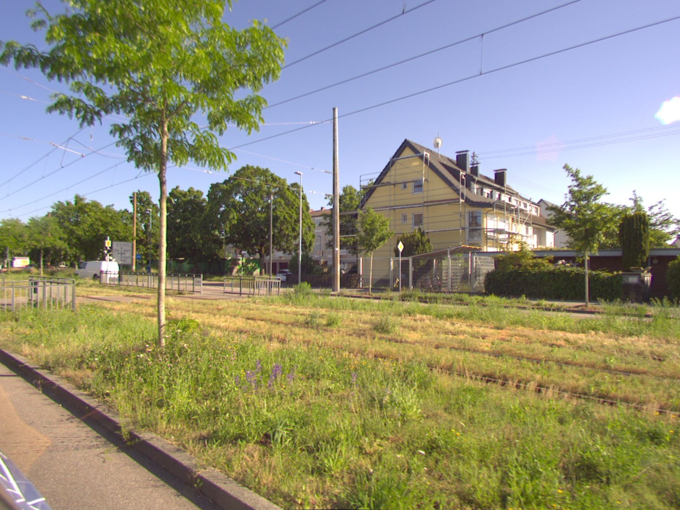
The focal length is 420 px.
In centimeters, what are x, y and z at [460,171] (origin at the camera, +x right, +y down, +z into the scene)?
(982, -664, 3475)

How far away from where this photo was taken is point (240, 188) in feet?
172

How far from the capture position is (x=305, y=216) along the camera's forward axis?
48.3 metres

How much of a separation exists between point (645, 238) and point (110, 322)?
24.4m

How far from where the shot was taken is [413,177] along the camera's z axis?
34.8 meters

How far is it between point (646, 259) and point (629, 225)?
1899 mm

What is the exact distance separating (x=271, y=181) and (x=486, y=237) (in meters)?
25.8

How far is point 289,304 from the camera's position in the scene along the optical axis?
51.1ft

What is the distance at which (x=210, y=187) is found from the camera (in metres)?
48.6

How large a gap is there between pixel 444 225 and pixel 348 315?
22988 mm

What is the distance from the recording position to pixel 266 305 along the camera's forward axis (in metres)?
14.6

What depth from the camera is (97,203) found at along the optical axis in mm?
53984

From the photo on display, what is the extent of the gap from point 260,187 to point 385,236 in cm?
2486

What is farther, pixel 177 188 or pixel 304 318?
pixel 177 188

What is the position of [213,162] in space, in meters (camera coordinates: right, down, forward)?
(-1.74, -1.23, 5.84)

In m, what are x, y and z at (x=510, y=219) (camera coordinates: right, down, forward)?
(13.96, -2.85, 34.80)

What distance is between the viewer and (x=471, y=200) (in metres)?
31.2

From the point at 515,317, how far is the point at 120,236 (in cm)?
5542

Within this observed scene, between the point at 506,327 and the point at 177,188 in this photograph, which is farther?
the point at 177,188

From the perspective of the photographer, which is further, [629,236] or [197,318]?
[629,236]

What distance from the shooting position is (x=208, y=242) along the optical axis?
52012 millimetres

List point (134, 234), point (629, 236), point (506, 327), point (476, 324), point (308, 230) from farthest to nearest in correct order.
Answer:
1. point (134, 234)
2. point (308, 230)
3. point (629, 236)
4. point (476, 324)
5. point (506, 327)

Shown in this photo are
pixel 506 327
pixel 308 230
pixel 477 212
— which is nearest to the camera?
pixel 506 327
